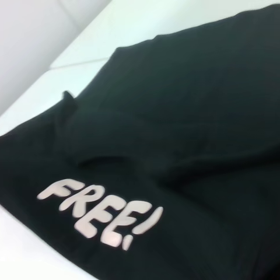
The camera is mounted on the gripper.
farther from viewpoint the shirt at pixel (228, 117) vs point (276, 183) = The shirt at pixel (228, 117).
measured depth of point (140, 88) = 0.544 meters.
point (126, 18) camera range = 0.882 meters.
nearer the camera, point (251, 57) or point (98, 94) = Point (251, 57).
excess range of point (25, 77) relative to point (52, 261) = 0.597 meters.
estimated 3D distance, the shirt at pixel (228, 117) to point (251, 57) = 0.105 meters.
